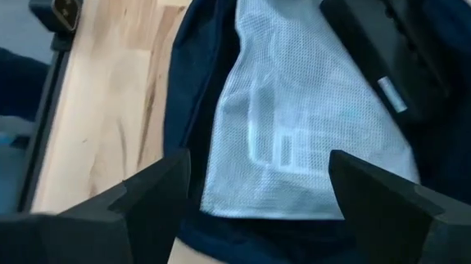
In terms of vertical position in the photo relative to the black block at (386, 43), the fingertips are further down.
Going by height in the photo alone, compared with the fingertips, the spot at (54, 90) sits higher.
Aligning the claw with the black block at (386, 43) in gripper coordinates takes 13.9 cm right and 3.2 cm up.
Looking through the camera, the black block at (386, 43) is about 26.7 cm away.
